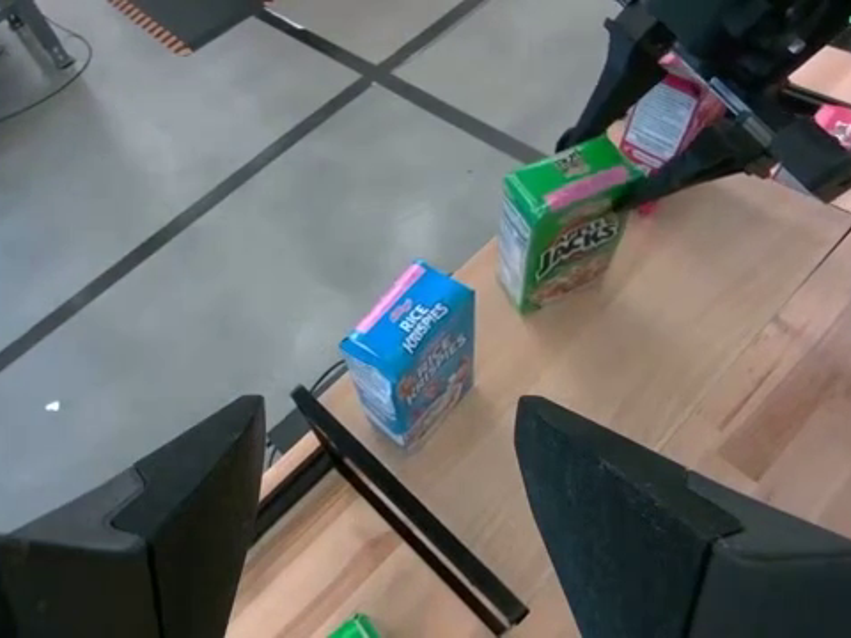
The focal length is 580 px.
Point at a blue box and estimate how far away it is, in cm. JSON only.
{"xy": [406, 348], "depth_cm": 30.8}
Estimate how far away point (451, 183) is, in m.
1.899
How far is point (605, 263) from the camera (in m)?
0.435
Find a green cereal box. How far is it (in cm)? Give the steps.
Position in the image: (561, 227)
Edge pixels: (500, 253), (624, 191)
Size in pixels = sqrt((624 - 500)^2 + (253 - 191)^2) = 139 px
Real size ≈ 9.2 cm
Distance = focal length * real size / size in pixels = 580 * 9.2 / 139 = 38.4 cm
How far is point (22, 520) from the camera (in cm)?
154.0
